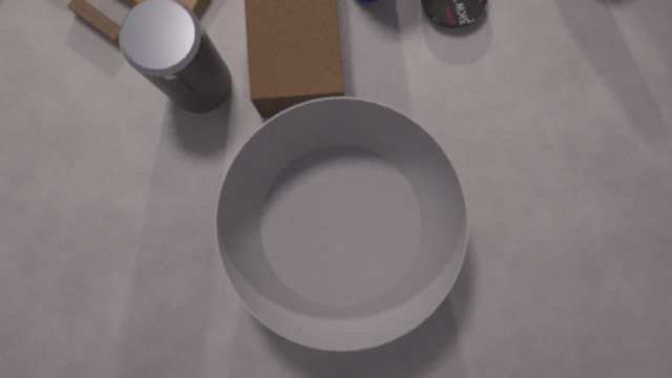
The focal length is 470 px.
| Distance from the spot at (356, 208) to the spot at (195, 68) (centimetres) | 20.1 |
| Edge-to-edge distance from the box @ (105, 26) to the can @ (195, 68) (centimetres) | 6.0 |
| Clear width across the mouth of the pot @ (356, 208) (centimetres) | 20.5 |
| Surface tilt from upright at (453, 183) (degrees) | 3 |
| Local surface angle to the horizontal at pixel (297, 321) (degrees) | 77 |
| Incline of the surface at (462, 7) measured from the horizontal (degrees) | 0 |
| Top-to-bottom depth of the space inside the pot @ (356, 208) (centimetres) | 9.0 |
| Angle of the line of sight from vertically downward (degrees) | 6 |
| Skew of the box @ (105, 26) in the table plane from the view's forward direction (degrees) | 53 |
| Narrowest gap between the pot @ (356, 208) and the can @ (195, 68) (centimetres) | 7.0 |
